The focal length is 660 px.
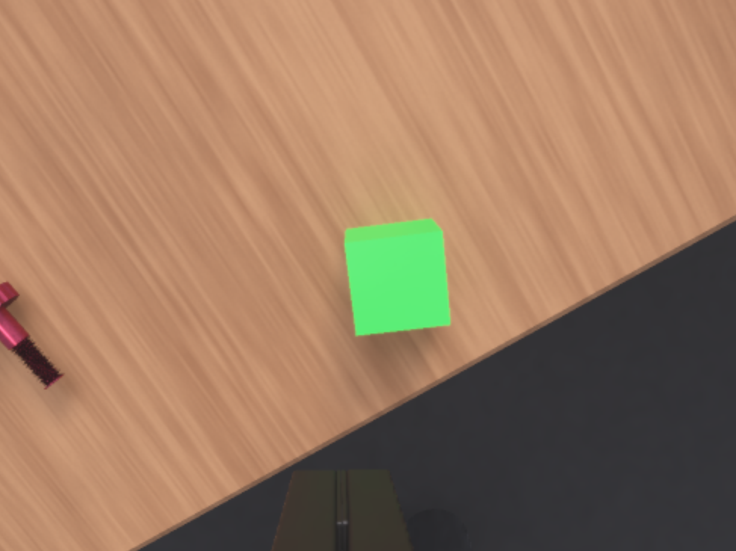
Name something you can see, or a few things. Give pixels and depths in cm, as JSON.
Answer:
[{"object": "bolt", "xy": [6, 329], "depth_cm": 14.6}, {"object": "cube", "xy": [398, 277], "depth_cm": 13.5}]

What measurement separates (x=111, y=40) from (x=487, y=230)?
0.093m

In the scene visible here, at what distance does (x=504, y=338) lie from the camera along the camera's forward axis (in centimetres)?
15.9

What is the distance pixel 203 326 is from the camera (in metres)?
0.157

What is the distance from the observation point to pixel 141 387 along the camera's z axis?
160mm

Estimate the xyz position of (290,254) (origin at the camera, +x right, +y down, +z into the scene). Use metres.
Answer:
(-0.018, -0.005, 0.154)

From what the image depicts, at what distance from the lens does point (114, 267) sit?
6.05 inches

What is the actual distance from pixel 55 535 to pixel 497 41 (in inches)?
6.49

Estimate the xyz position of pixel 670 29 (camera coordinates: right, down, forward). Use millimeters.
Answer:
(63, -51, 146)

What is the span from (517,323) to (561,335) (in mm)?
690

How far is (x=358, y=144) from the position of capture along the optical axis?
0.149 m

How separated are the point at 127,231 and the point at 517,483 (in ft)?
2.625

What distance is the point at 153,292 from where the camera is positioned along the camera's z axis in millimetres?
155

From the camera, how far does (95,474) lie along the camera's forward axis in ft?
0.541

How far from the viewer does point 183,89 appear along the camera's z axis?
0.478 ft
